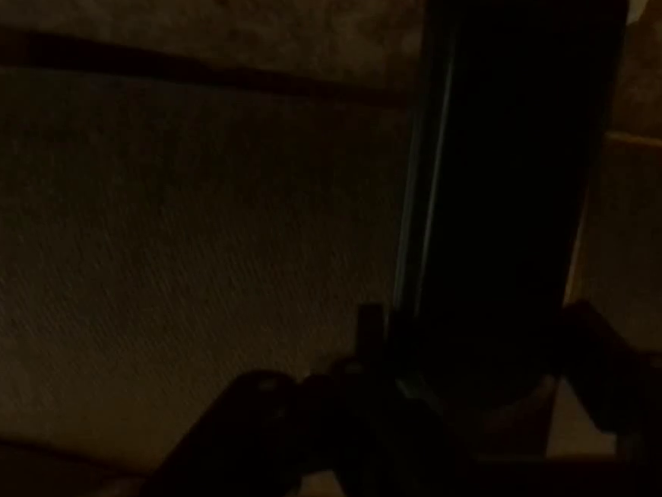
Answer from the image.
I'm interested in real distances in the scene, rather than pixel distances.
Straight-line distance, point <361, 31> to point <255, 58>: 7cm.
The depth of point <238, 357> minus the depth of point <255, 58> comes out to -8cm.
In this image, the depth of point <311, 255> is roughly 25cm.
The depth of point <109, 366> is 27cm.
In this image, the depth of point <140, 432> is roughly 28cm.
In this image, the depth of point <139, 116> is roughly 27cm.
